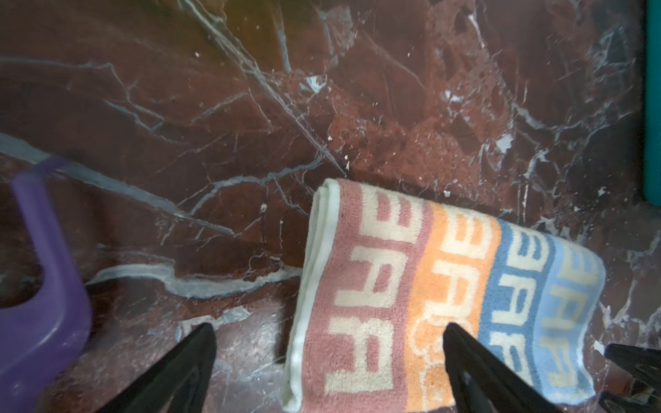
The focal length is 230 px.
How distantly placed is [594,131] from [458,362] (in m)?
0.318

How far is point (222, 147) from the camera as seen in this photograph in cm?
12.9

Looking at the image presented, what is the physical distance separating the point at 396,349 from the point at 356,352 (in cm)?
2.9

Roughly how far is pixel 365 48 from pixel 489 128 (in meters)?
0.124

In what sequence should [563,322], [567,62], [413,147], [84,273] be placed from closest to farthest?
[84,273] < [413,147] < [563,322] < [567,62]

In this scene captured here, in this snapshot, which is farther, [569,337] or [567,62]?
[567,62]

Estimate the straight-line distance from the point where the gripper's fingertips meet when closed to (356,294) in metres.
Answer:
0.048

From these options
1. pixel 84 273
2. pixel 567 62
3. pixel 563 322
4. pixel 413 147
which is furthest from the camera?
pixel 567 62

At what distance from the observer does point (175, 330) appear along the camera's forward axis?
0.396ft

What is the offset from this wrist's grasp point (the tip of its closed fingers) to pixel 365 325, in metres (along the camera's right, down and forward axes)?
(0.022, 0.017, 0.046)

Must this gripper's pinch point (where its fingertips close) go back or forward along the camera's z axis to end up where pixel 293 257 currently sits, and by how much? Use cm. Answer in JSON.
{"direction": "forward", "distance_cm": 4.9}

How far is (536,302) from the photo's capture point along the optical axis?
7.42 inches

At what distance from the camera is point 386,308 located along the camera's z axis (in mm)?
146

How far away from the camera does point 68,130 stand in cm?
10.7

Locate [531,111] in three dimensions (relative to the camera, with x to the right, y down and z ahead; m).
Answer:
(0.188, -0.082, 0.216)

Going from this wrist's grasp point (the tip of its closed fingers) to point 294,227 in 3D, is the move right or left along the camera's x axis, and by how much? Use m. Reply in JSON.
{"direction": "left", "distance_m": 0.021}

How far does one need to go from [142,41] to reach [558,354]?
360 millimetres

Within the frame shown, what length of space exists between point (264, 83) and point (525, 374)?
0.269m

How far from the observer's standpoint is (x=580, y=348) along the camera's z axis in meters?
0.209

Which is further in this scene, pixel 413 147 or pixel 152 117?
pixel 413 147

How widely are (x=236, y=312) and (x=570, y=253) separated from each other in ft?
0.849

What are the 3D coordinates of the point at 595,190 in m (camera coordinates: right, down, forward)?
(0.287, -0.015, 0.250)

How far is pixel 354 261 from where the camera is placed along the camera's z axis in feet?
0.434

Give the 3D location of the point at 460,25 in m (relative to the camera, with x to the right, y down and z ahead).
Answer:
(0.106, -0.136, 0.188)

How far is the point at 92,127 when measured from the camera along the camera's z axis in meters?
0.110

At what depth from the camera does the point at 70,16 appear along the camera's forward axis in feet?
0.354

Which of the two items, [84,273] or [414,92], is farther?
[414,92]
